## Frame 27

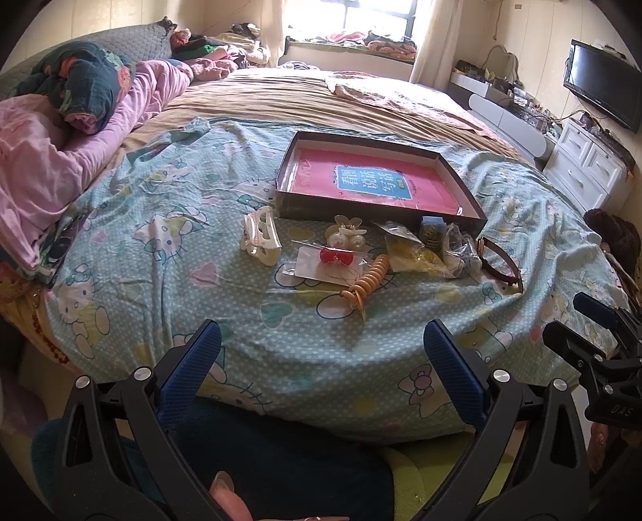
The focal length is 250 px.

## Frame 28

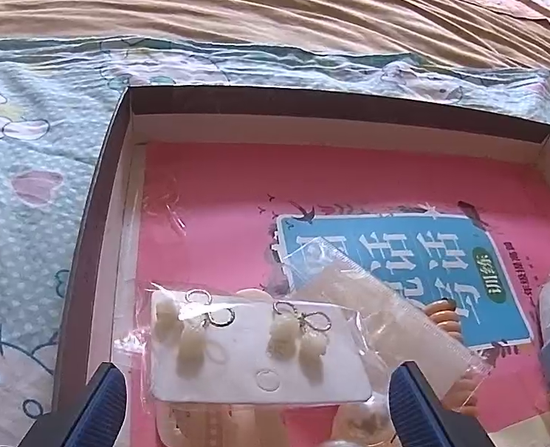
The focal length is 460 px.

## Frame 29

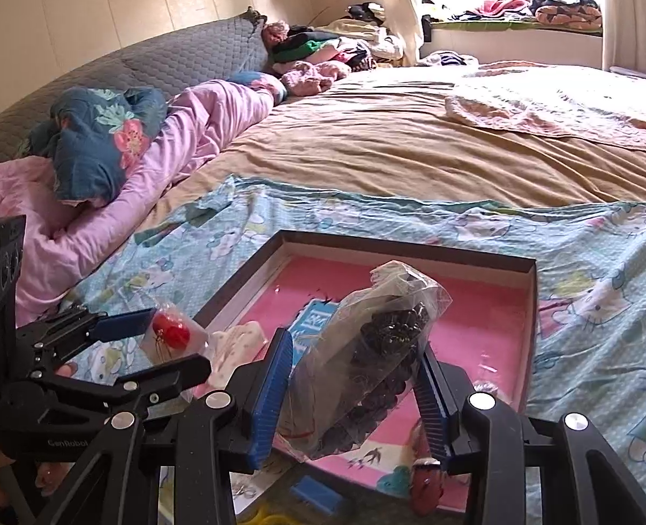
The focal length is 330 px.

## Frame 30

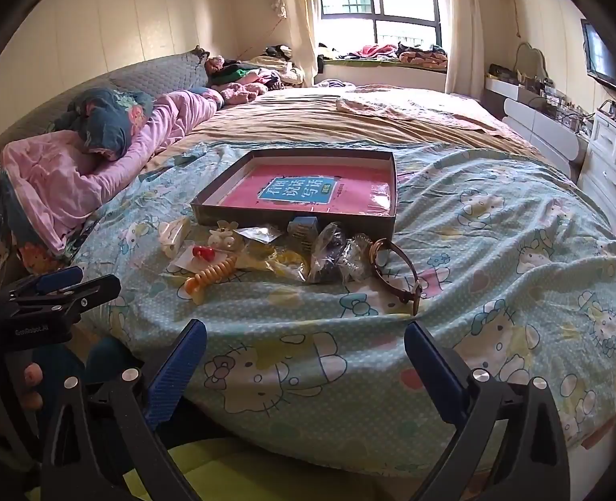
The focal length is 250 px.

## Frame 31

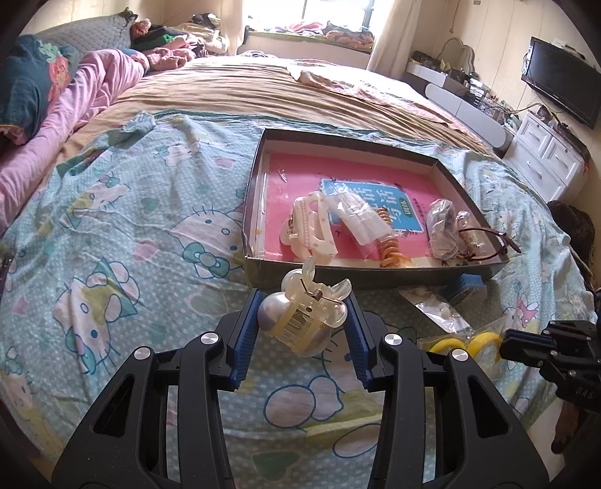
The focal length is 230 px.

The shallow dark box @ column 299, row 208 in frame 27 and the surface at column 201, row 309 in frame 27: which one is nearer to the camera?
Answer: surface at column 201, row 309 in frame 27
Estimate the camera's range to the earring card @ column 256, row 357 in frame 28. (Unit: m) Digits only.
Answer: 0.123
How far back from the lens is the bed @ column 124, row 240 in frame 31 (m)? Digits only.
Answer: 0.186
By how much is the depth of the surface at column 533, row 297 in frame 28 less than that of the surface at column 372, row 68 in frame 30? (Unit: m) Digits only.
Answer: 1.958
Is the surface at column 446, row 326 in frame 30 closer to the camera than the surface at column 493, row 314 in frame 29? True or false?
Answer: true
